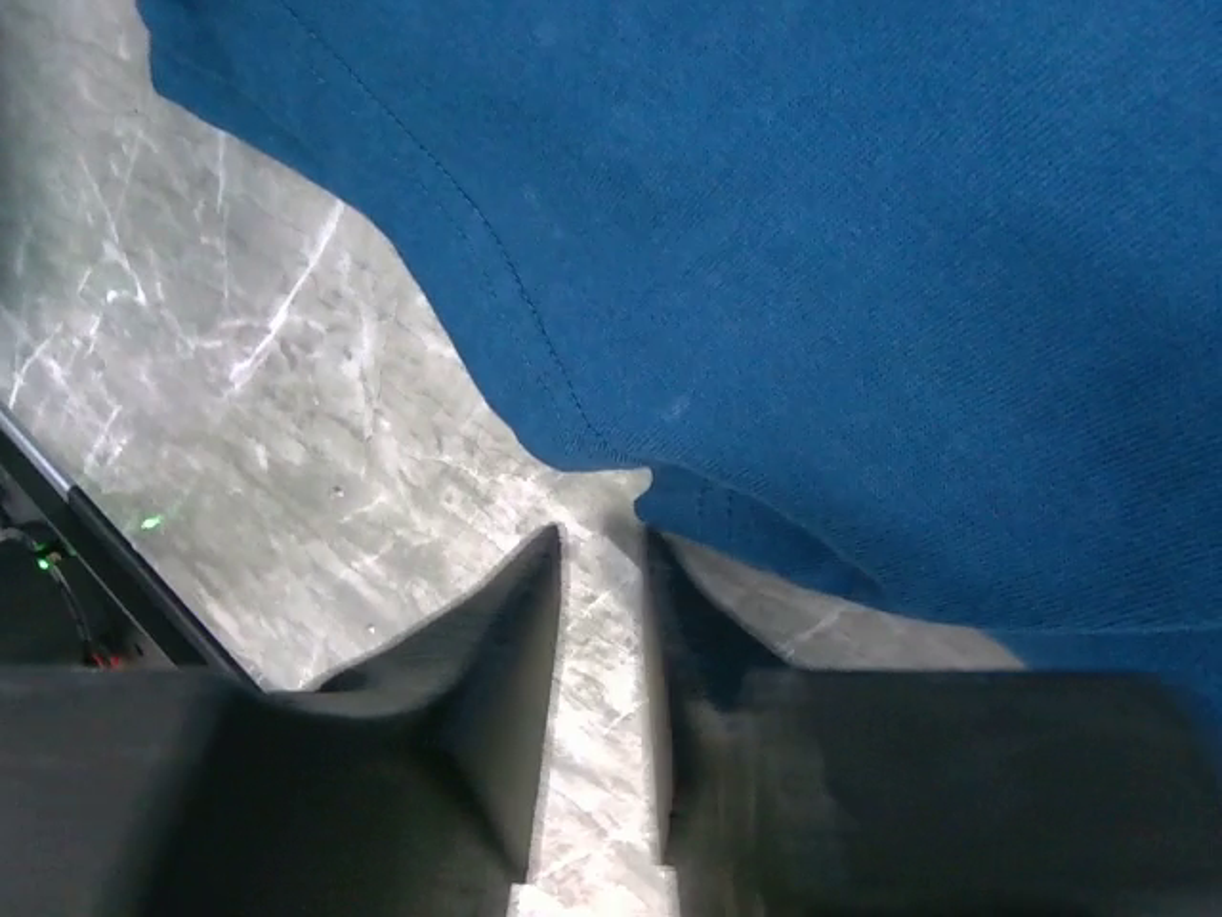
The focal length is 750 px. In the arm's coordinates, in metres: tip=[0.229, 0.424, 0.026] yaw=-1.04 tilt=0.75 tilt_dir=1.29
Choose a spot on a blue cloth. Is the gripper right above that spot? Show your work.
Blue cloth: pixel (863, 268)
Where the gripper would land: (627, 529)
Offset right in the image: about 0.051 m
Offset up in the image: about 0.058 m
Image right, in the arm's axes = (cos(yaw), sin(yaw)) = (cos(-1.04), sin(-1.04)) = (0.506, -0.862)
Image up, in the arm's axes = (-sin(yaw), cos(yaw)) = (0.862, 0.506)
Move = offset right * image right + offset up * image up = 0.051 * (0.506, -0.862) + 0.058 * (0.862, 0.506) = (0.076, -0.015) m
Goal = tip + move = (0.229, 0.424) + (0.076, -0.015) = (0.305, 0.409) m
Distance to move = sqrt(0.076^2 + (-0.015)^2) = 0.077 m
Lined up (within 0.02 m)? 0.077 >= 0.02, so no
